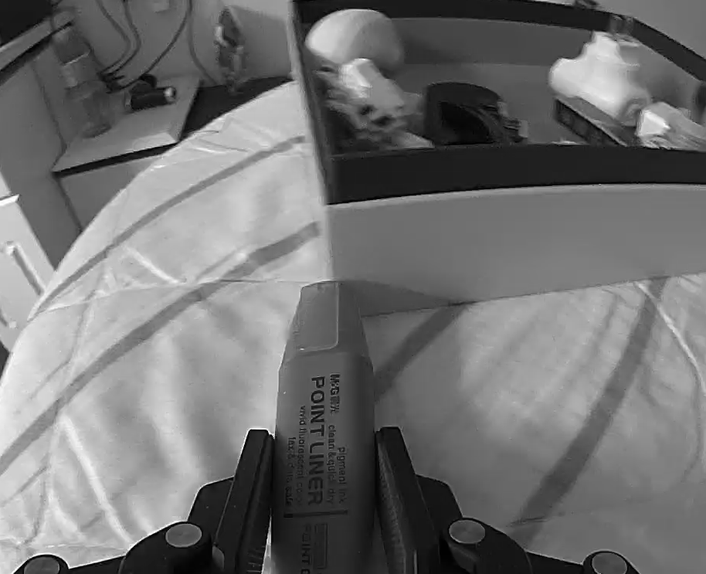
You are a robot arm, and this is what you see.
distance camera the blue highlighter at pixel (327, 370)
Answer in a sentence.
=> I'd say 114 mm.
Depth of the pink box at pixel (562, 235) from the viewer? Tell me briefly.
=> 146 mm or so.
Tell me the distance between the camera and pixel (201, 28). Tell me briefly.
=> 1044 mm.
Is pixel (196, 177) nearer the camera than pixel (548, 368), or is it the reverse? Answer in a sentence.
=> Pixel (548, 368) is closest.
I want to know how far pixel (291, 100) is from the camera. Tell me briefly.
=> Close to 283 mm.
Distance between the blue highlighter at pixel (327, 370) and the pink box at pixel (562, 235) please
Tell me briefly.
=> Close to 90 mm.
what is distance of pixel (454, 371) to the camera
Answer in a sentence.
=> Its depth is about 140 mm.
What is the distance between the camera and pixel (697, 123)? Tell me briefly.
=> Around 148 mm.
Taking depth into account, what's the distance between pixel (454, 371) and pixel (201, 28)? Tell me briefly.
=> Looks like 1207 mm.
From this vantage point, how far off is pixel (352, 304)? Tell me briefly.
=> 141 mm, roughly.
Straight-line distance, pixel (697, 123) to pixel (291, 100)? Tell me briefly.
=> About 229 mm apart.
